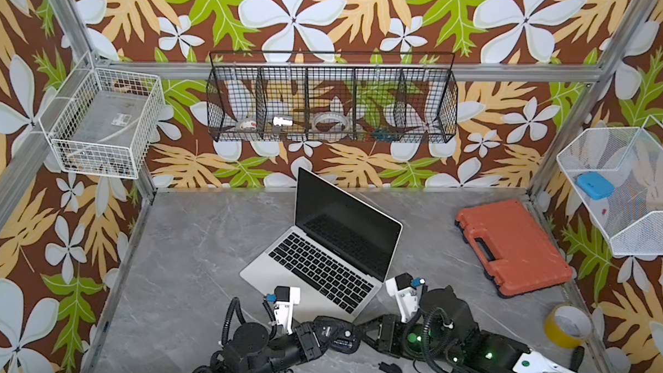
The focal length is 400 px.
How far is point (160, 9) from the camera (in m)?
0.855
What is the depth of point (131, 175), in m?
0.818
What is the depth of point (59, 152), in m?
0.765
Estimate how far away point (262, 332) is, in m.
0.648
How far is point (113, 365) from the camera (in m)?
0.897
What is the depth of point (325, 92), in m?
0.972
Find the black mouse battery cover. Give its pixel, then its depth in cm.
(394, 370), 88.2 cm
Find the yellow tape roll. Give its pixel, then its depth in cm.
(566, 326), 94.8 cm
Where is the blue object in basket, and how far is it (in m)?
(596, 185), 0.870 m
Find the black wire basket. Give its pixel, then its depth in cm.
(273, 96), 98.6 cm
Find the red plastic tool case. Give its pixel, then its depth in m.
(513, 254), 1.015 m
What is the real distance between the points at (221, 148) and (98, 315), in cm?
54.4
